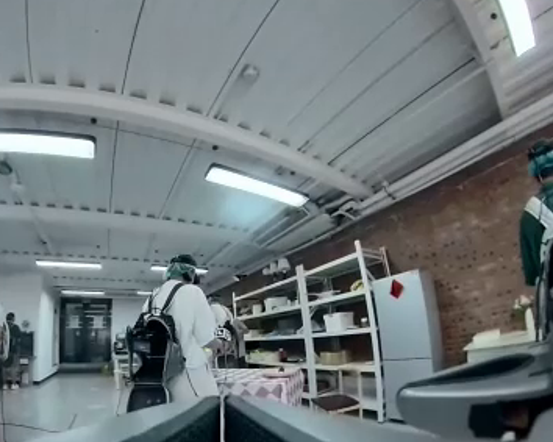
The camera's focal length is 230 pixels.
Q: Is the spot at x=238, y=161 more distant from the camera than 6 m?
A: no
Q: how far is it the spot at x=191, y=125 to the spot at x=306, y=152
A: Straight line: 133.3 cm.
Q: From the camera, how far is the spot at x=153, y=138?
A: Depth: 208.9 cm.
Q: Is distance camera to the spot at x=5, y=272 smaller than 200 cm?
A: no
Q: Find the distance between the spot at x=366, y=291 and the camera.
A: Approximately 255.5 cm.
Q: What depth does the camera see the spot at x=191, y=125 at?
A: Its depth is about 187.4 cm.
